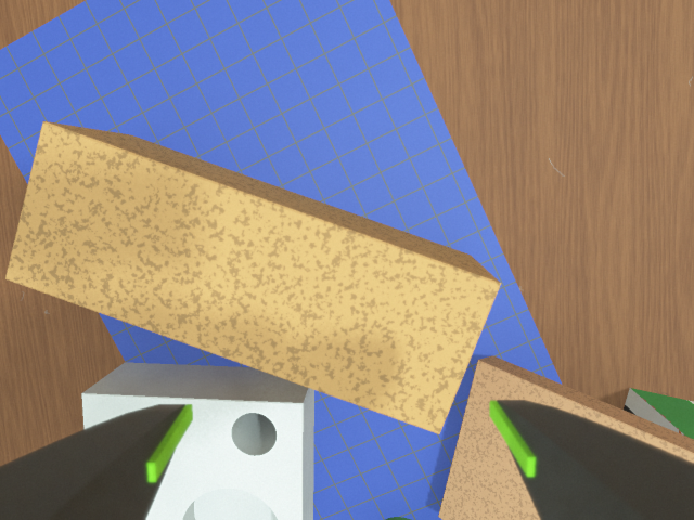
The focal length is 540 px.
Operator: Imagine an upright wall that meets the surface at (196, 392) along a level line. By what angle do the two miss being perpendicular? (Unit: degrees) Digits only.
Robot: 90
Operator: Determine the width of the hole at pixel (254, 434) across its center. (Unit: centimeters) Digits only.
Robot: 2.2
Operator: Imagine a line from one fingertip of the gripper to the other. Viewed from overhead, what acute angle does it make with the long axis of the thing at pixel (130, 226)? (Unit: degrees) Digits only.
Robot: 20
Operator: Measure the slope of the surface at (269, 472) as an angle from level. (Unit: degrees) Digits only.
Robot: 0
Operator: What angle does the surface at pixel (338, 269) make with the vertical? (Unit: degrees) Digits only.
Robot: 90
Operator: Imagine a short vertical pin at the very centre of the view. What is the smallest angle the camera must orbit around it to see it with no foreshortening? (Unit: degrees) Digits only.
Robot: 80
